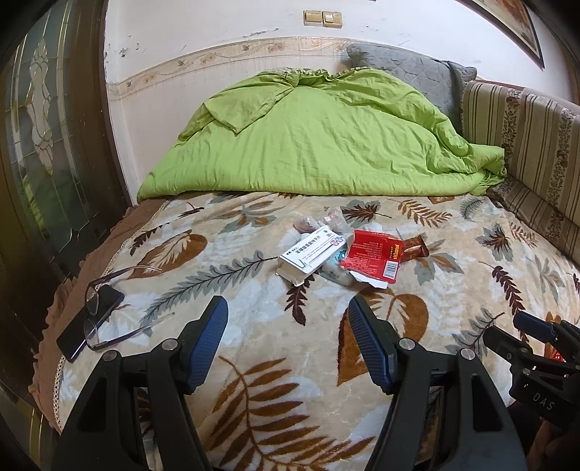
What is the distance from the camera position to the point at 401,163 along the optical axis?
60.6 cm

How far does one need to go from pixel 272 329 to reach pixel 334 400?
11.2cm

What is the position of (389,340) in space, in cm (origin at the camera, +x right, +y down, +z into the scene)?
(4.0, 4.0, 7.7)

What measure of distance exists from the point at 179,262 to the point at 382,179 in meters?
0.55

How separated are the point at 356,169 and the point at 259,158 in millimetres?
271

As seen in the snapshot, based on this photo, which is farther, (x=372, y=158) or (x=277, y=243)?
(x=372, y=158)

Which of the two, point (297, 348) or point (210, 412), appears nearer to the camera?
point (210, 412)

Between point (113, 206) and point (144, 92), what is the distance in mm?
564

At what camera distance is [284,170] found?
57.0 cm

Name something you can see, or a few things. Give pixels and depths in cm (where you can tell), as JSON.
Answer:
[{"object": "torn red carton", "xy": [373, 257], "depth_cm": 31.7}, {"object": "dark glass-panelled door", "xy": [40, 145]}, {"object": "green quilt", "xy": [312, 141], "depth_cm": 58.4}, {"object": "leaf-patterned blanket", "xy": [254, 362], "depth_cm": 21.2}, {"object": "brown snack wrapper", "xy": [417, 246], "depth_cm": 33.9}, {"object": "white medicine box", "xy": [312, 255], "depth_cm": 31.2}]

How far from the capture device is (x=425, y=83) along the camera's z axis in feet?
2.12

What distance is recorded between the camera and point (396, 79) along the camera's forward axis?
617 mm

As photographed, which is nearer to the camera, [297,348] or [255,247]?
[297,348]

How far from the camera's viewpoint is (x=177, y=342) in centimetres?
7.3

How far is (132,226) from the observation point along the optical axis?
0.48 metres

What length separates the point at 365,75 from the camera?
25.63 inches

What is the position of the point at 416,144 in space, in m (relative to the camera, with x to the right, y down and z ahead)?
(0.447, -0.341, 0.633)

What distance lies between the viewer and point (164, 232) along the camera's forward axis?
43.6 cm
